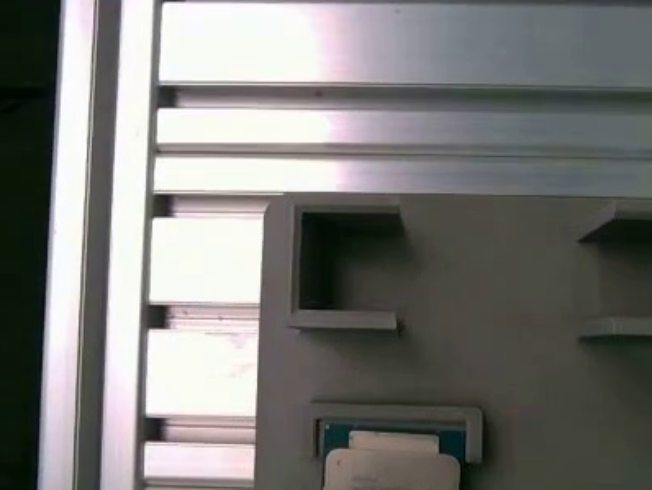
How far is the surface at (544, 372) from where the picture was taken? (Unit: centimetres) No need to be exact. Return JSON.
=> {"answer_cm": 21}
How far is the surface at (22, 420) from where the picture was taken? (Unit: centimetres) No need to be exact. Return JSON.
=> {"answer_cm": 109}
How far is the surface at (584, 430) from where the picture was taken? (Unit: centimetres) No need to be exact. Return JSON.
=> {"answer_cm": 21}
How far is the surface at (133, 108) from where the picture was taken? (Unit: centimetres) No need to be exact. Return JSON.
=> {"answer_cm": 25}
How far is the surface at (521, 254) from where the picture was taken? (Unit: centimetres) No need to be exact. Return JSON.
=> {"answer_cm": 22}
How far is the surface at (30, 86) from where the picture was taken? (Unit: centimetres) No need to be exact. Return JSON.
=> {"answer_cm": 118}
